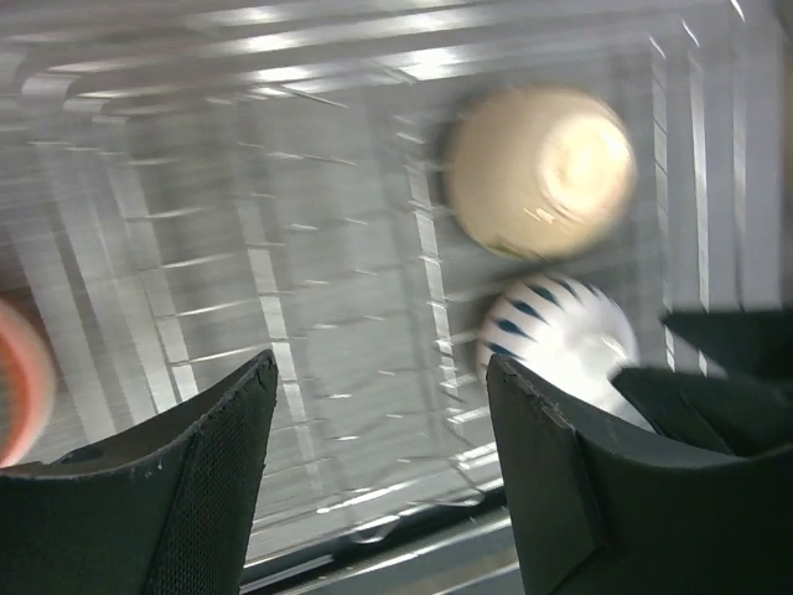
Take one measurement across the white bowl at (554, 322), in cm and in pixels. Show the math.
Real size ≈ 10.3 cm
Edge pixels: (486, 317), (636, 361)
Size in pixels = √((636 - 486)² + (361 - 317)²) = 156 px
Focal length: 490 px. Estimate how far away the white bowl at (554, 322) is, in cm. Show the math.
Depth = focal length · real size / size in pixels = 490 · 10.3 / 156 = 32.4 cm
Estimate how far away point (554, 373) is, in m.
0.31
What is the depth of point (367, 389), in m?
0.36
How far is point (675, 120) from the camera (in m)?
0.39
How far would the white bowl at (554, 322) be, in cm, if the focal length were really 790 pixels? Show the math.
Depth = focal length · real size / size in pixels = 790 · 10.3 / 156 = 52.2 cm
